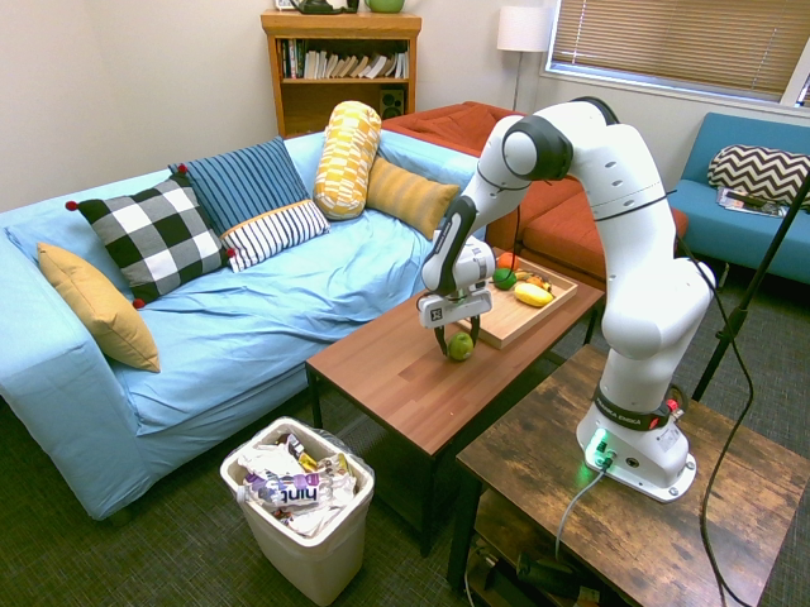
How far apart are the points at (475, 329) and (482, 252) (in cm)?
27.2
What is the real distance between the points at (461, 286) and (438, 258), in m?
0.086
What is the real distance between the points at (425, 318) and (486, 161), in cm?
44.7
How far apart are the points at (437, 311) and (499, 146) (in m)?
0.480
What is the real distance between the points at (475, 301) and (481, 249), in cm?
19.8
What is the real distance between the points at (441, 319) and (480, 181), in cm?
41.4
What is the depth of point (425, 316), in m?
1.271
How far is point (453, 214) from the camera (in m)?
1.033
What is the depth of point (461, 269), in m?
1.112
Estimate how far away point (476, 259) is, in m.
1.136
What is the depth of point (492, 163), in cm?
94.9
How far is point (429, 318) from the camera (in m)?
1.277
